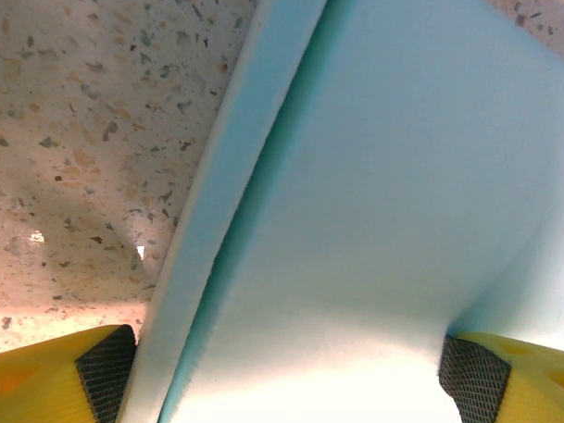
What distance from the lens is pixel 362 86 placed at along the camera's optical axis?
0.276 feet

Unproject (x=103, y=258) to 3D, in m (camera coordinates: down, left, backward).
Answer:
(0.013, 0.048, -0.098)

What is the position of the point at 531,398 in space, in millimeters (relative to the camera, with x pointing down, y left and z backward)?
(33, -44, -63)

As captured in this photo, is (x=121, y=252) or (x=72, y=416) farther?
(x=121, y=252)

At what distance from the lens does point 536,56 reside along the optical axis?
3.74 inches

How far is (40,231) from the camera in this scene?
0.090m

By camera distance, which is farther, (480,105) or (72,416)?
(480,105)

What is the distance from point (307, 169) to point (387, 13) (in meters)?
0.040

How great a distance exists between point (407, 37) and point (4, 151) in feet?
0.316

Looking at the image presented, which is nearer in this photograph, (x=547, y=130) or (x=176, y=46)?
(x=176, y=46)

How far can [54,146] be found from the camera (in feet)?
0.272

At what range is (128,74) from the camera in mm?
80

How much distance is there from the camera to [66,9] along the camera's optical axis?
0.073 metres

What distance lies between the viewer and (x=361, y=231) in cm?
9.5

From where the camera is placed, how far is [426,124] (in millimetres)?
91

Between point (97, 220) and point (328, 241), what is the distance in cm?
6.0

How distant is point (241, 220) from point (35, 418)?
52mm

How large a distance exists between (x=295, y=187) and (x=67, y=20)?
59mm

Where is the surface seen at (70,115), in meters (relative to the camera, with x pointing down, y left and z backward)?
(-0.022, 0.048, -0.081)

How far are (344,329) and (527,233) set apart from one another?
65 mm

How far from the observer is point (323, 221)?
0.300 feet
